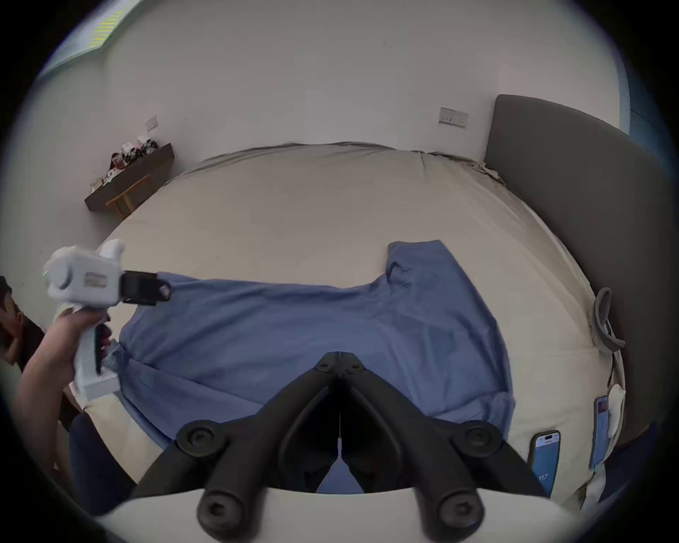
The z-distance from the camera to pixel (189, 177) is 852 mm.
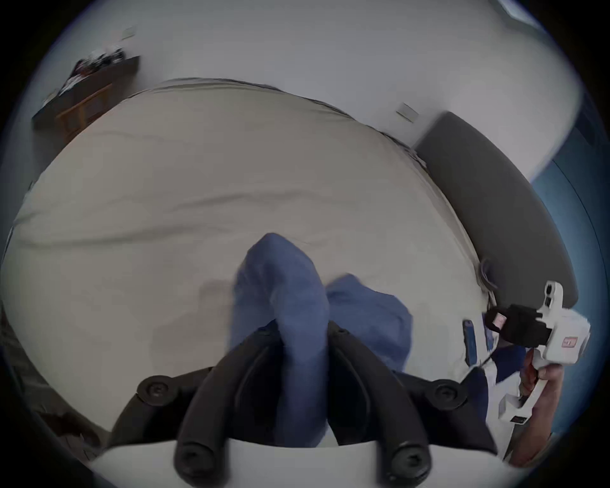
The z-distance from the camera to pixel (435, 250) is 488 mm.
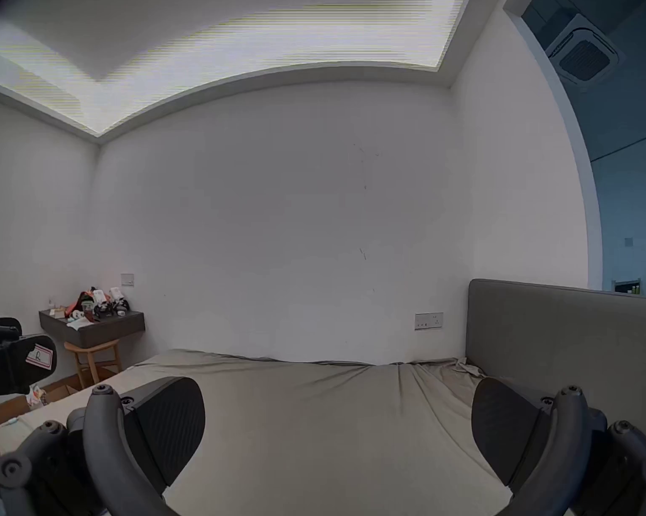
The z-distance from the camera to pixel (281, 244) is 641 mm.
